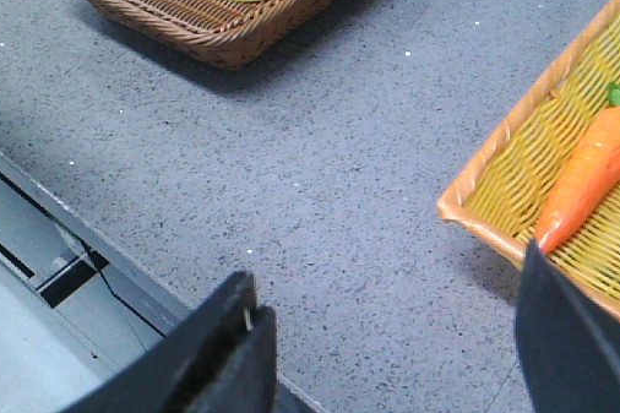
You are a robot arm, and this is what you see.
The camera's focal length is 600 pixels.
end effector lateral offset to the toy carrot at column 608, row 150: Right: 6 inches.
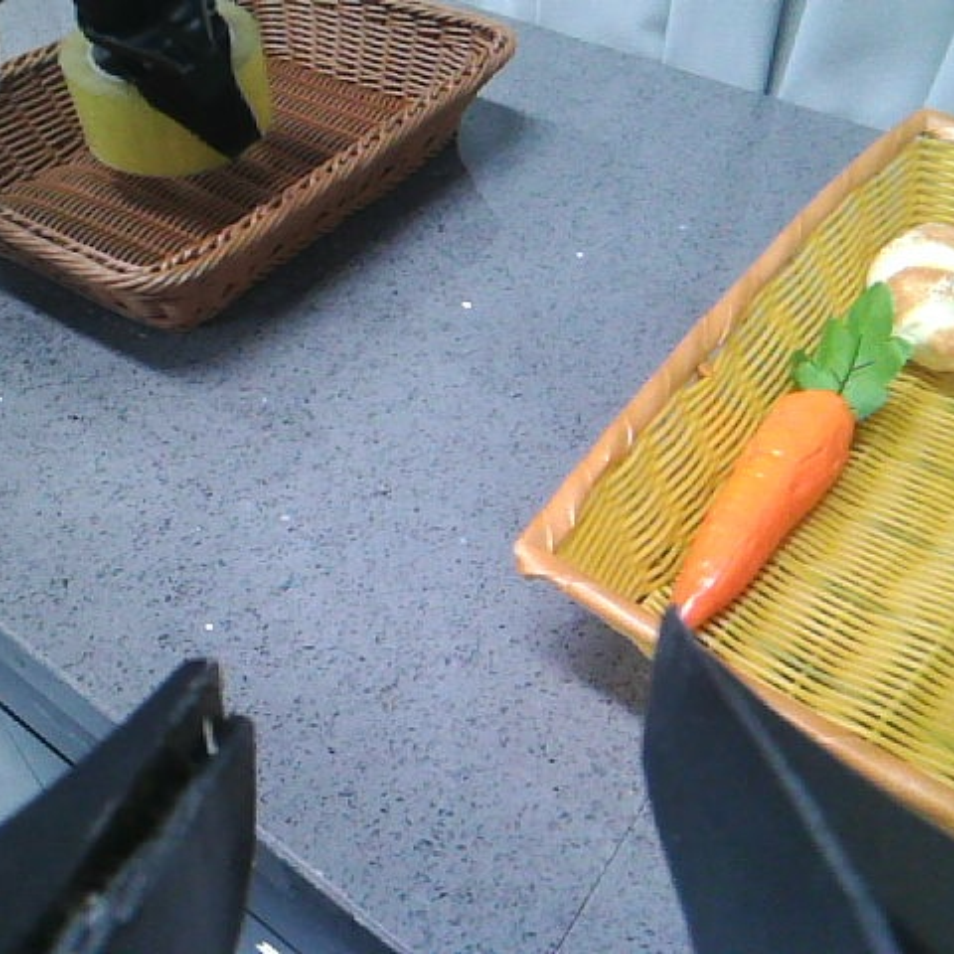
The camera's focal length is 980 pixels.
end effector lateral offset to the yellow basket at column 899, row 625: Right: 7 inches.
